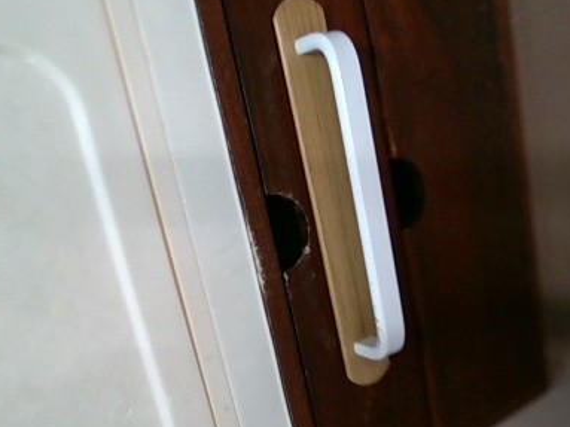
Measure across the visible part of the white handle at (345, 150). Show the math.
Real size: about 16.4 cm
Edge pixels: (323, 32), (386, 356)
Size in pixels = sqrt((386 - 323)^2 + (356 - 32)^2) = 330 px
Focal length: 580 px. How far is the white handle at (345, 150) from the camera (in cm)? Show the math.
Depth = focal length * real size / size in pixels = 580 * 16.4 / 330 = 28.8 cm
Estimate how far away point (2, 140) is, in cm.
22.8
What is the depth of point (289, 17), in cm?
27.5
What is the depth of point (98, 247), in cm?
25.1
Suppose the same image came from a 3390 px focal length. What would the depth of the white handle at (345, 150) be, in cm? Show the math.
Depth = focal length * real size / size in pixels = 3390 * 16.4 / 330 = 168.5 cm
